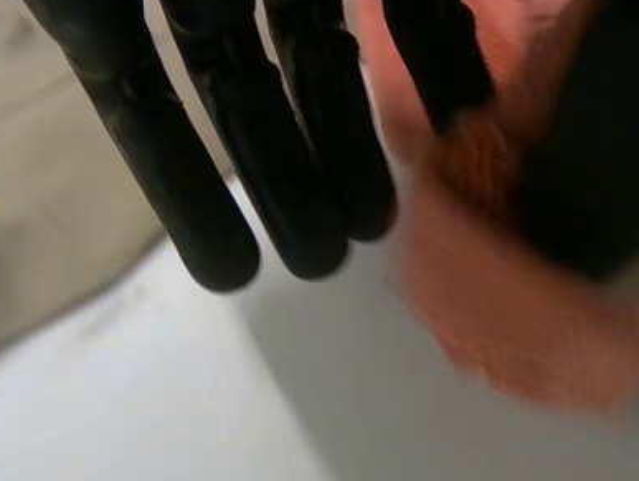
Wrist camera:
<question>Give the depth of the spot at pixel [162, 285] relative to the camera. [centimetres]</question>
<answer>20.5</answer>
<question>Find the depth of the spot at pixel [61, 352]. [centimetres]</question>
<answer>20.2</answer>
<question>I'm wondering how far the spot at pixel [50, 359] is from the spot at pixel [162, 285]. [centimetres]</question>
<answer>3.9</answer>
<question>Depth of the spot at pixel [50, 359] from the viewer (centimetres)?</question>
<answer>20.2</answer>
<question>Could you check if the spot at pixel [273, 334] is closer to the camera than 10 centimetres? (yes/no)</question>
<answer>No</answer>
